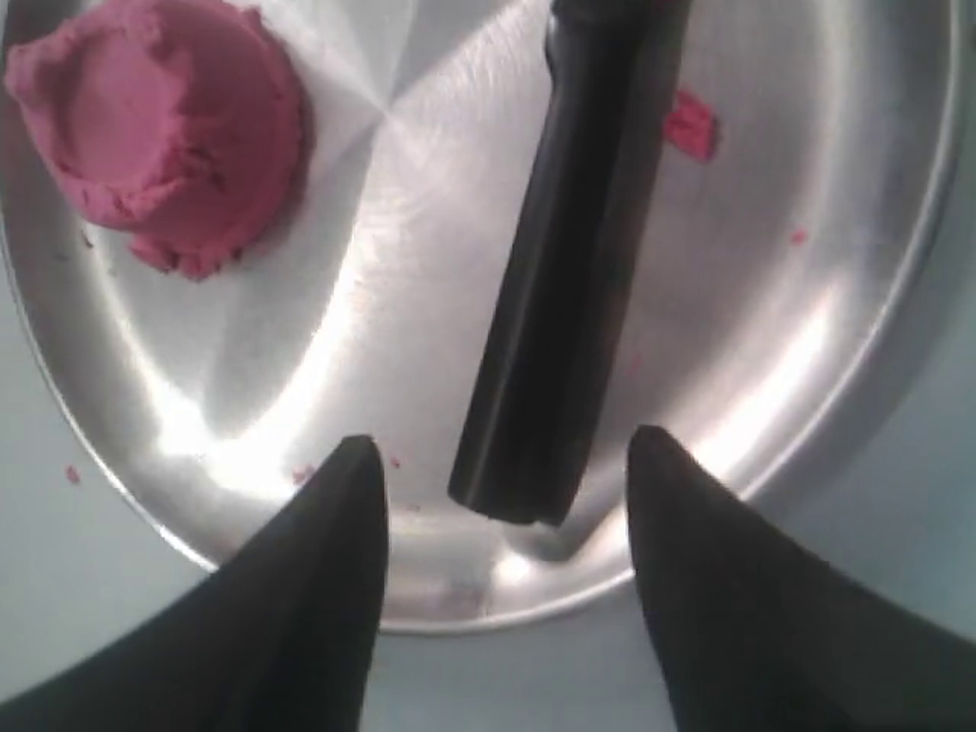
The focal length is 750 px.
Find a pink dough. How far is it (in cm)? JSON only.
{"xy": [160, 130], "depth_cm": 18.9}
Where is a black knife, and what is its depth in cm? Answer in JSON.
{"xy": [572, 275], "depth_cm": 16.9}
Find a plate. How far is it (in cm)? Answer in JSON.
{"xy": [763, 382], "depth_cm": 16.1}
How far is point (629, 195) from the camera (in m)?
0.173
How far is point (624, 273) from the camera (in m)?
0.173
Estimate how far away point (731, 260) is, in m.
0.165
